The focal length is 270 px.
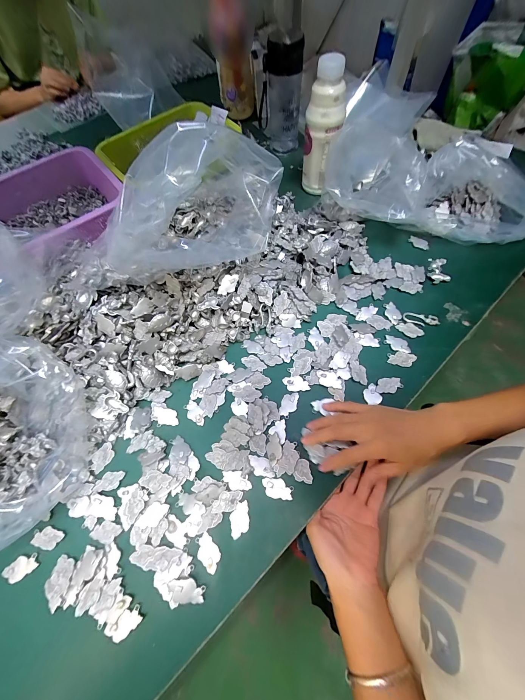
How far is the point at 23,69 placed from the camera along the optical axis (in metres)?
0.790

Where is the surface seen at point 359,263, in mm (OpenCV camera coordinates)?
(168, -151, 467)

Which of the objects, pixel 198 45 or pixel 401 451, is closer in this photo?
pixel 401 451

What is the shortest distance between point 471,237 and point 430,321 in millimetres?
198

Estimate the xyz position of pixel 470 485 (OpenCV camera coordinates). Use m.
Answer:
(0.170, 0.111, 0.219)

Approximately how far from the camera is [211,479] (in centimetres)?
33.2

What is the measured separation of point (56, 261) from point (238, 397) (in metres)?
0.385

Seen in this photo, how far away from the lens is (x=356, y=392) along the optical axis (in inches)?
14.99

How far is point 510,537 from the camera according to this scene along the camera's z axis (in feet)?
0.579

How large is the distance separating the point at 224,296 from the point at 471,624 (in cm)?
38.8

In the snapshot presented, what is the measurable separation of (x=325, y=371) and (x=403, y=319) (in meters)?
0.156

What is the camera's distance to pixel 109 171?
505 millimetres

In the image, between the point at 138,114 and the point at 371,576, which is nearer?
the point at 371,576

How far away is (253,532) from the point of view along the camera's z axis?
1.017ft

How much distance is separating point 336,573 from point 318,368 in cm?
23.8

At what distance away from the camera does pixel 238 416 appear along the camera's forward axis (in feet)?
1.198

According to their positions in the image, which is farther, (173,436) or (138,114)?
(138,114)

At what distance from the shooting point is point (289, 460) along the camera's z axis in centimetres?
33.3

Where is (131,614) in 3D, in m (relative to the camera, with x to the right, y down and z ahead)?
(-0.138, 0.278, 0.282)

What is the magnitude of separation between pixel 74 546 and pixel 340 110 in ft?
2.406

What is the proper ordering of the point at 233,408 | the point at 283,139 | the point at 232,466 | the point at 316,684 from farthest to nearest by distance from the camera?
1. the point at 316,684
2. the point at 283,139
3. the point at 233,408
4. the point at 232,466

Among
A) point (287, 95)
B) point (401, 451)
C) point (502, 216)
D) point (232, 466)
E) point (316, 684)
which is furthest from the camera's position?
point (316, 684)

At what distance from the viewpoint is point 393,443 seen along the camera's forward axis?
0.292m
